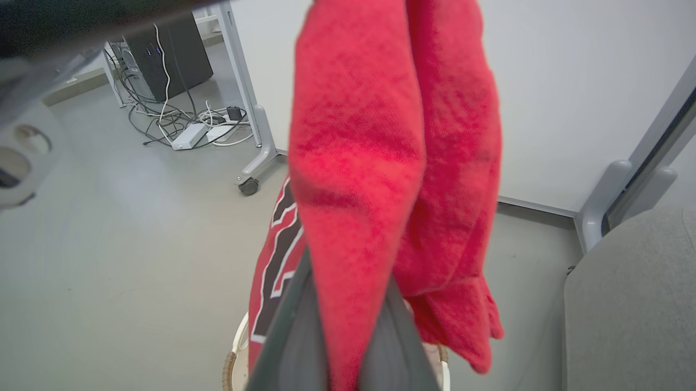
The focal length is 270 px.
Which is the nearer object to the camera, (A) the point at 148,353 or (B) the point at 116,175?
(A) the point at 148,353

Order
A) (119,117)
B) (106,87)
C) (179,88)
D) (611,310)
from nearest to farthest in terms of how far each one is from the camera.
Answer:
(611,310) → (119,117) → (179,88) → (106,87)

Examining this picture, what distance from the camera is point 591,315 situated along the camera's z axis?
1.153ft

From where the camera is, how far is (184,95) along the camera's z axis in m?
1.71

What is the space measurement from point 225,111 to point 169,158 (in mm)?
417

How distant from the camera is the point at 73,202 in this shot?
954 millimetres

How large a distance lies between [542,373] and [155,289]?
862 mm

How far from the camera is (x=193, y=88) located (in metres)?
1.84

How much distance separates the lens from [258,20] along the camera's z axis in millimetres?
679

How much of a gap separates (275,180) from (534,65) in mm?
786

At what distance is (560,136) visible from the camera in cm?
54.8

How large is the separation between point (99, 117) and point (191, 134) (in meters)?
0.88

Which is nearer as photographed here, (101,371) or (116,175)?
(101,371)

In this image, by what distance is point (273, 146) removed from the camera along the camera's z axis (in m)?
0.96

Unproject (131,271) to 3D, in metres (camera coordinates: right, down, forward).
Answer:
(-0.580, 0.210, 0.701)

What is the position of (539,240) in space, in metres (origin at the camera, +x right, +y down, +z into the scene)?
(0.506, 0.120, 0.679)

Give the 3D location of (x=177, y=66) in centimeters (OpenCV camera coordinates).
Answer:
(-108.8, -83.0, 168.6)

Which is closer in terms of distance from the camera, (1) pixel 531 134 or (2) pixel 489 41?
(2) pixel 489 41

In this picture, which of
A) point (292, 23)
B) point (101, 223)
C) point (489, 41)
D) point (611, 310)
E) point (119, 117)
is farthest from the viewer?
point (119, 117)

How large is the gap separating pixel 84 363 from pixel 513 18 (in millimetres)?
1102

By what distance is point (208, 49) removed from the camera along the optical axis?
2.63 m

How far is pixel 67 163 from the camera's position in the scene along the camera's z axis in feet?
3.86

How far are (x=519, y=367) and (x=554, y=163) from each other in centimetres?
43.6
